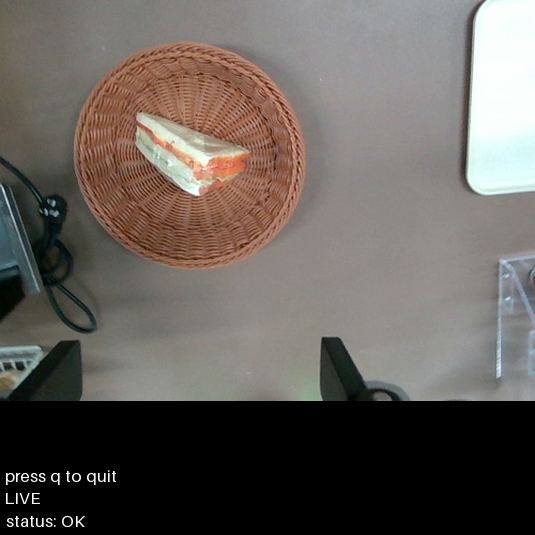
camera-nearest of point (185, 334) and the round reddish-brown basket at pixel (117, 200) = the round reddish-brown basket at pixel (117, 200)
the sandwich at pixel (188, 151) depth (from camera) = 50 centimeters
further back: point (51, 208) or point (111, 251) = point (111, 251)
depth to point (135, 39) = 52 centimeters
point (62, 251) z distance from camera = 58 centimeters
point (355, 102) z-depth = 55 centimeters
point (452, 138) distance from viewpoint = 57 centimeters
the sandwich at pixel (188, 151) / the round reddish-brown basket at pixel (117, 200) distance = 13 centimeters
